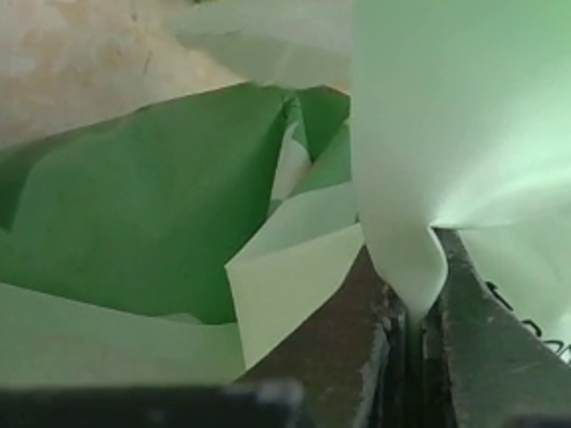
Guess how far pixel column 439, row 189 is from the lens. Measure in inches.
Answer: 4.8 inches
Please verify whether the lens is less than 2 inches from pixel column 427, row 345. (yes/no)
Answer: no
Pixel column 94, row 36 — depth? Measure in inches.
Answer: 14.4 inches
